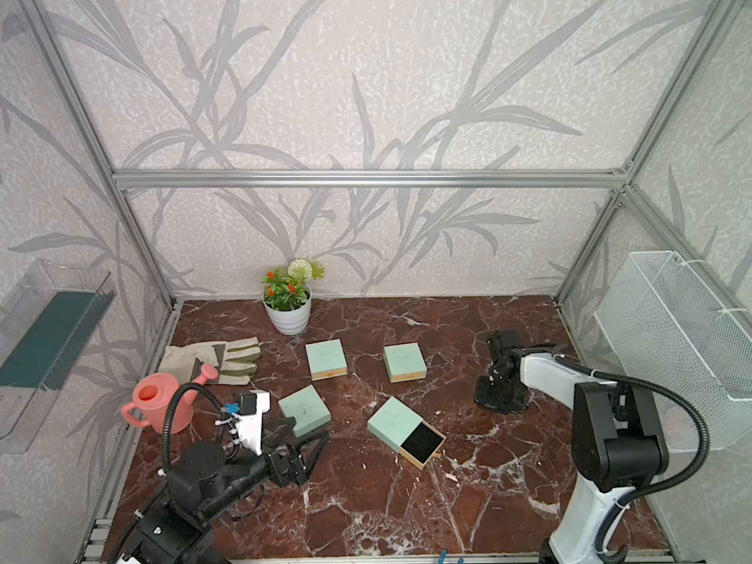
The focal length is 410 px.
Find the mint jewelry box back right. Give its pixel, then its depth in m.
(405, 362), 1.055 m
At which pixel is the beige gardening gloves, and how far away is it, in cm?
(235, 361), 107.6 cm
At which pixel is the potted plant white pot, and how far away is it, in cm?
(296, 321), 109.5 cm
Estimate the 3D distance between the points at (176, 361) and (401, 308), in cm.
64.0
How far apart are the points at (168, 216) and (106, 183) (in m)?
0.151
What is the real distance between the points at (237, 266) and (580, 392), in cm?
93.8
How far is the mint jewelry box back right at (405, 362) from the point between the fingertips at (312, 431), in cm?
43.1
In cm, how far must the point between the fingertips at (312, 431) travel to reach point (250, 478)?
13.1
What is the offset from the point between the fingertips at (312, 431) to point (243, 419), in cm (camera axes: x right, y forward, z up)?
-9.3, -8.6, 3.7
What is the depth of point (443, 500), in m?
0.861
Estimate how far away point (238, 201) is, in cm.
102.8
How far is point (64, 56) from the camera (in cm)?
77.8
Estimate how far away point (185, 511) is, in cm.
55.5
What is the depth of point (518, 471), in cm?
90.2
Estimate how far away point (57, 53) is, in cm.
76.4
